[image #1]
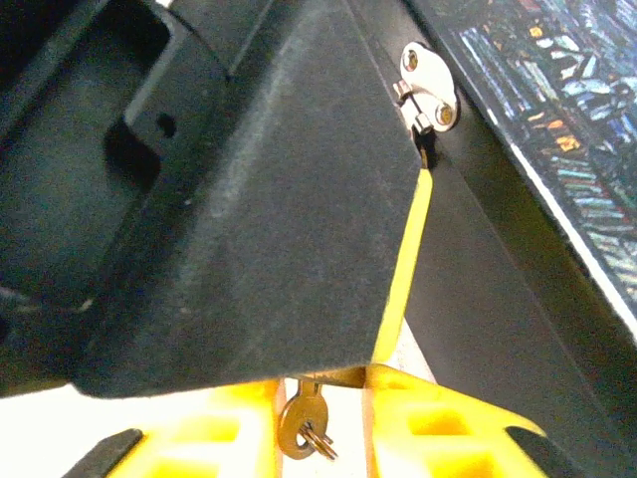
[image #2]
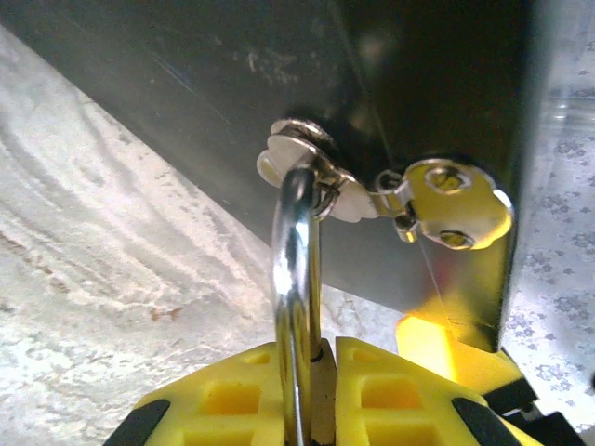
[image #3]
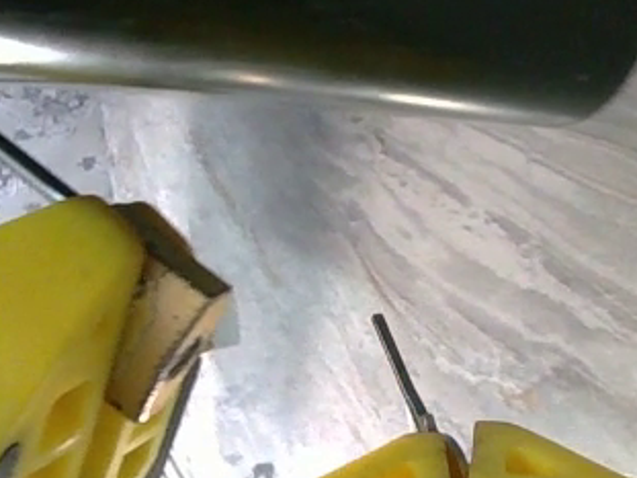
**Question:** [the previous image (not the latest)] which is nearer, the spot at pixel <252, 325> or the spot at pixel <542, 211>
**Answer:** the spot at pixel <252, 325>

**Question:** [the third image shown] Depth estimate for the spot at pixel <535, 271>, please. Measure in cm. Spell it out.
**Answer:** fourteen centimetres

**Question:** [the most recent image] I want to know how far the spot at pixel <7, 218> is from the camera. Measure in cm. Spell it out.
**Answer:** sixty-eight centimetres

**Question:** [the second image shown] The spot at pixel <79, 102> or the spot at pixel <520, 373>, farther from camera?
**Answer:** the spot at pixel <520, 373>

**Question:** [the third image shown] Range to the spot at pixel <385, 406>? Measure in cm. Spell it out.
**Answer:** twenty-two centimetres

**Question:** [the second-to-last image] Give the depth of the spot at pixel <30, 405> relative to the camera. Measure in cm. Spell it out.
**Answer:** nine centimetres

